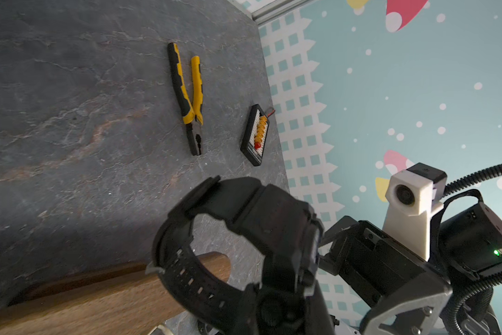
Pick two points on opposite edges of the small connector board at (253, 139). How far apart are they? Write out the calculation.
True size ≈ 15.1 cm
Endpoints: (249, 162), (260, 106)
Apparent size = sqrt((260 - 249)^2 + (162 - 106)^2) = 57 px
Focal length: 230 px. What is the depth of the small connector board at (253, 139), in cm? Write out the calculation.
Depth = focal length * true size / apparent size = 230 * 15.1 / 57 = 60.9 cm
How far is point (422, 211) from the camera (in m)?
0.22
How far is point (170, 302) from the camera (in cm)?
23.4
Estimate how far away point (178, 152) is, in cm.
37.4
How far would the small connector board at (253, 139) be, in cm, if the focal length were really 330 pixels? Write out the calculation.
Depth = focal length * true size / apparent size = 330 * 15.1 / 57 = 87.4 cm
